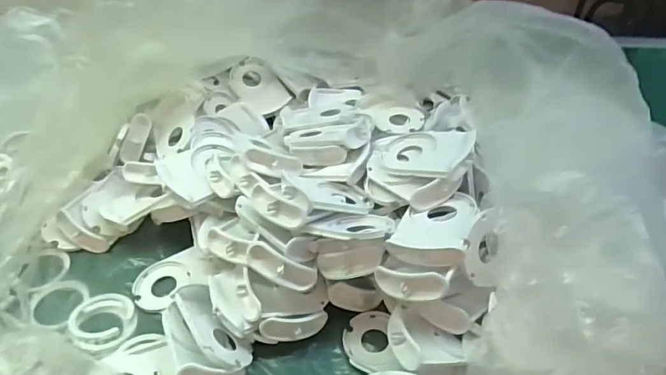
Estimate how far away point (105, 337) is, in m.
0.38
